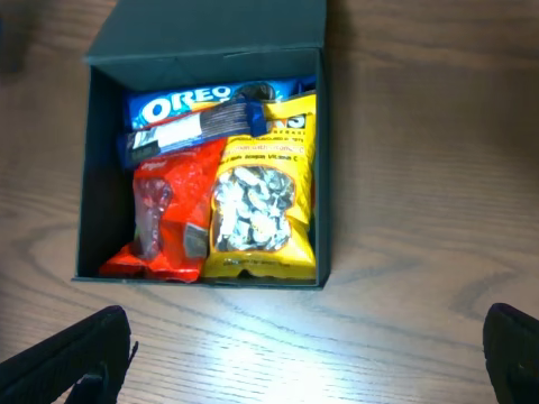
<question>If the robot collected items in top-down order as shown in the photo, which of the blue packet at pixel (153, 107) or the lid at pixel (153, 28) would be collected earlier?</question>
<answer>the lid</answer>
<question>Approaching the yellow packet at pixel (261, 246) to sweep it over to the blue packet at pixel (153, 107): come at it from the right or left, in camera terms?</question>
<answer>right</answer>
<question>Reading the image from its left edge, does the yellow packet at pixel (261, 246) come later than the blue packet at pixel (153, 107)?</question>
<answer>yes</answer>
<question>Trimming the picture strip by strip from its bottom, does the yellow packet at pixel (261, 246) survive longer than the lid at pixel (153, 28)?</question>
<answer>no</answer>
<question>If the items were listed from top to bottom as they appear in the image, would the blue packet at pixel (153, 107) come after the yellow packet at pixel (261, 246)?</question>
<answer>no</answer>
